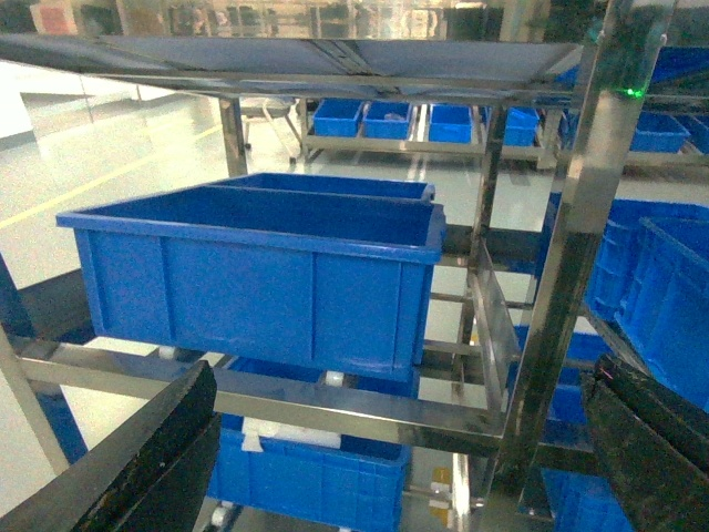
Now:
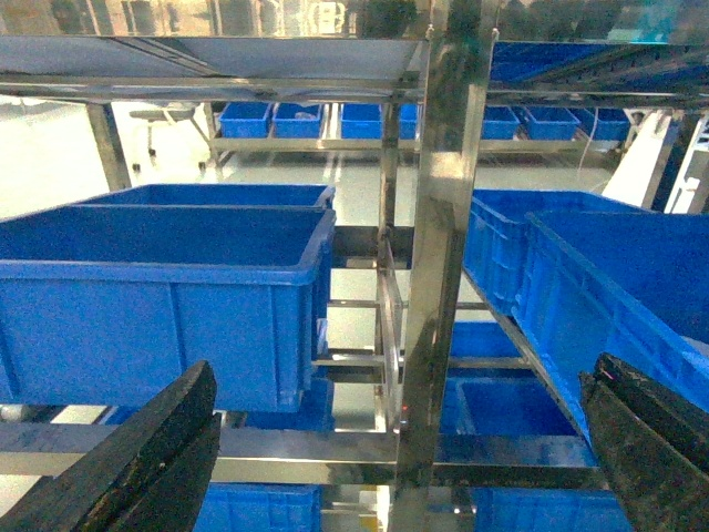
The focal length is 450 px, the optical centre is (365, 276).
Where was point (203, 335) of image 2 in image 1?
[334, 302]
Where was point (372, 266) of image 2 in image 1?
[462, 265]
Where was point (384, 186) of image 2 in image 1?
[482, 189]
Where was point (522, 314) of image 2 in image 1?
[627, 319]
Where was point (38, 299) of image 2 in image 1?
[201, 258]
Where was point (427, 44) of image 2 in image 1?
[593, 49]
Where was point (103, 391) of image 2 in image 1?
[241, 342]
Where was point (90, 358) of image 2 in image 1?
[235, 313]
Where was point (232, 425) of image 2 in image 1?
[348, 386]
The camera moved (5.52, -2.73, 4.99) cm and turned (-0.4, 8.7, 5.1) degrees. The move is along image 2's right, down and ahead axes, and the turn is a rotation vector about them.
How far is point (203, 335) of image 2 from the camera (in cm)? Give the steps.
In image 1: (334, 302)
Lens distortion: small
Corrected for the turn = (334, 302) rotated by (0.4, -8.7, -5.1) degrees = (267, 305)
Shift in x = 267 - 203 = 64 px
Pixels from centre = 267 - 365 = -98 px
Depth = (focal length * move right - pixels from centre * move ahead) / shift = (450 * 5.52 - (-98) * 4.99) / 64 = (2484 - (-489.02)) / 64 = 2973.02 / 64 = 46.5 cm
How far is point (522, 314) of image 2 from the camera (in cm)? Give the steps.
In image 1: (627, 319)
Lens distortion: small
Corrected for the turn = (627, 319) rotated by (0.4, -8.7, -5.1) degrees = (545, 294)
Shift in x = 545 - 522 = 23 px
Pixels from centre = 545 - 365 = 180 px
Depth = (focal length * move right - pixels from centre * move ahead) / shift = (450 * 5.52 - 180 * 4.99) / 23 = (2484 - 898.2) / 23 = 1585.8 / 23 = 68.9 cm
